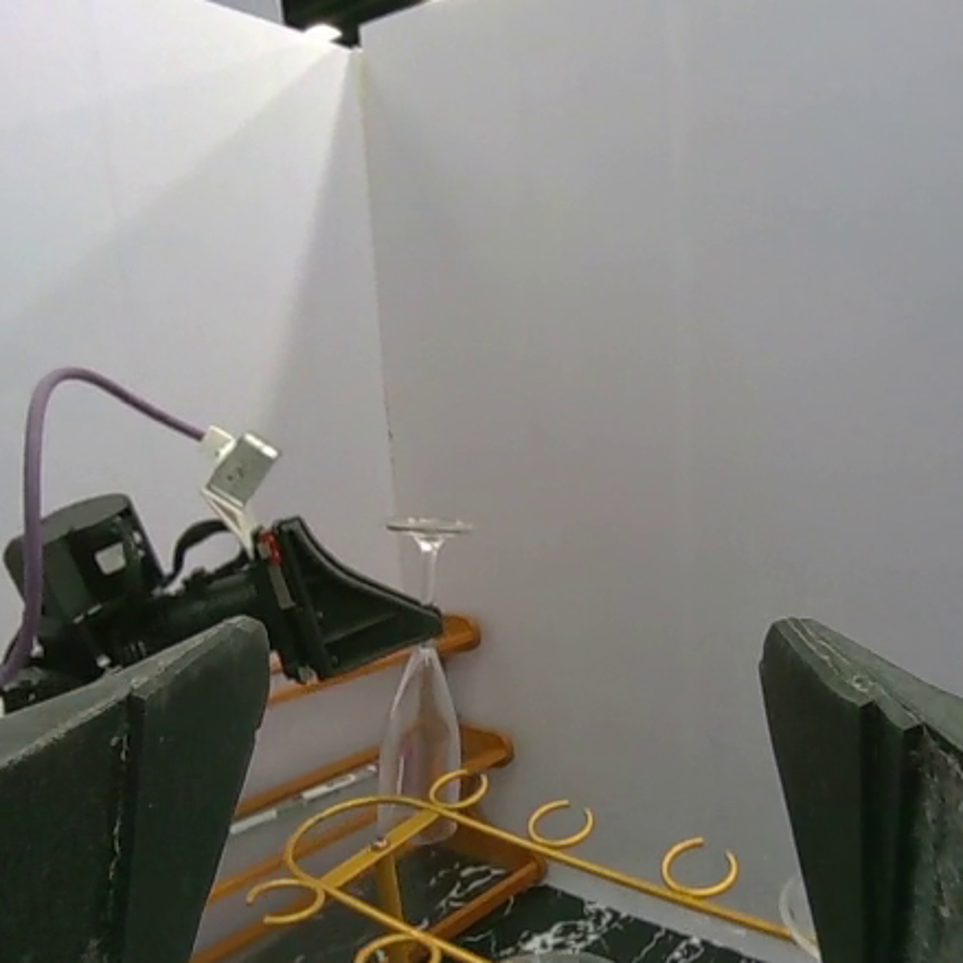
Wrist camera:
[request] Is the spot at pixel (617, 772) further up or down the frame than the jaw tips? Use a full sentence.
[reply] The spot at pixel (617, 772) is further down in the frame.
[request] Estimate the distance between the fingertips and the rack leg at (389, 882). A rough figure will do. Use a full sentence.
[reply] The rack leg at (389, 882) lies roughly 342mm from the fingertips.
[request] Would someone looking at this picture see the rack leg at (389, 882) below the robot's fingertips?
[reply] Yes.
